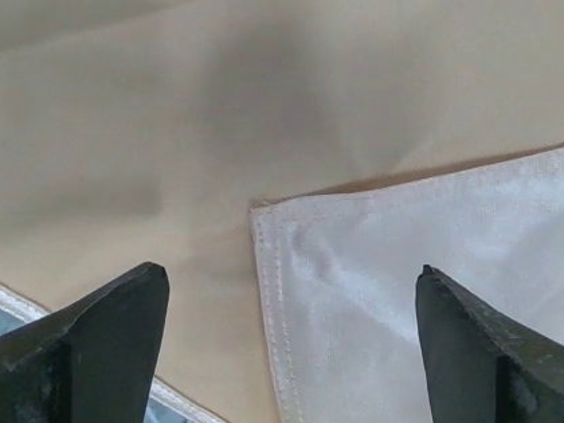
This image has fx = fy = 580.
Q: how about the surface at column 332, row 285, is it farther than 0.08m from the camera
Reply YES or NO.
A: YES.
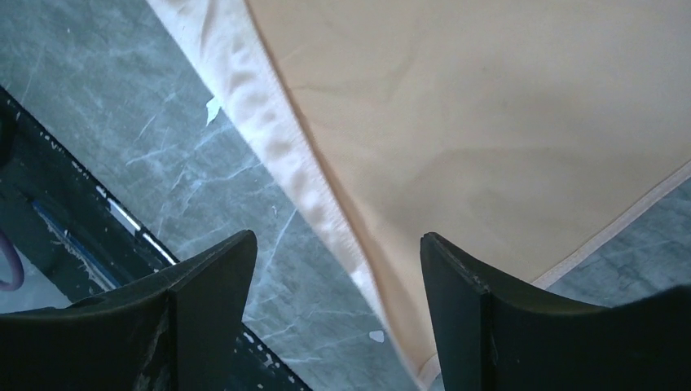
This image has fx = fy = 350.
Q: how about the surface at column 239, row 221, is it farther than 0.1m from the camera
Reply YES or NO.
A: YES.
